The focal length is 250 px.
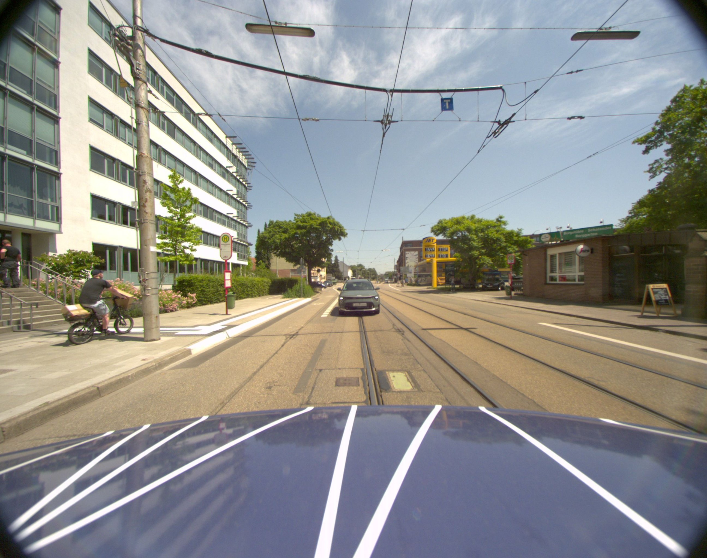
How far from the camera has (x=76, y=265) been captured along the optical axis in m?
11.7

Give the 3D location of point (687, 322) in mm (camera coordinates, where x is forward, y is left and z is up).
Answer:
(8267, -11067, -1346)

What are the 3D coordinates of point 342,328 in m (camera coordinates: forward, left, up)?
(8.54, 0.41, -1.62)

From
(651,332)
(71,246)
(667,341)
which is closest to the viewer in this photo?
(667,341)

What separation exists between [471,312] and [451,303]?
183 inches

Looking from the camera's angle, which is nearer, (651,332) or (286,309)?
(651,332)

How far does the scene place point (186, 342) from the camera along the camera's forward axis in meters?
6.66

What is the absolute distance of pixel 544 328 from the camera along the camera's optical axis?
854 centimetres

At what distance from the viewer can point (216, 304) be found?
1587 centimetres

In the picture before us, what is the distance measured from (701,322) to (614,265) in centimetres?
491

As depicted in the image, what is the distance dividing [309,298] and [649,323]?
1904 cm

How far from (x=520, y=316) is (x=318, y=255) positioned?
2304 centimetres

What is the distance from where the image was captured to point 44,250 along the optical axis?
1365 cm

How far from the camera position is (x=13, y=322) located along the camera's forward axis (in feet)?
25.3

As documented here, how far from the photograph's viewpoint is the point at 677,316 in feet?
31.1

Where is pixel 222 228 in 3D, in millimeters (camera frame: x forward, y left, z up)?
(31574, 16797, 6814)

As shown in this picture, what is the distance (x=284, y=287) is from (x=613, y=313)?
91.9 ft

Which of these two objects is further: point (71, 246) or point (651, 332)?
point (71, 246)

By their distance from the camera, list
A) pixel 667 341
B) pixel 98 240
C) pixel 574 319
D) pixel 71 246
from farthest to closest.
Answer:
pixel 98 240 → pixel 71 246 → pixel 574 319 → pixel 667 341

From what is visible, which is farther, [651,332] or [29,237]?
[29,237]

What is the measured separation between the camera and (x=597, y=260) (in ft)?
41.4

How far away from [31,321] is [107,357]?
4.73 m

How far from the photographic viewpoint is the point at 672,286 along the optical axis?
1086cm
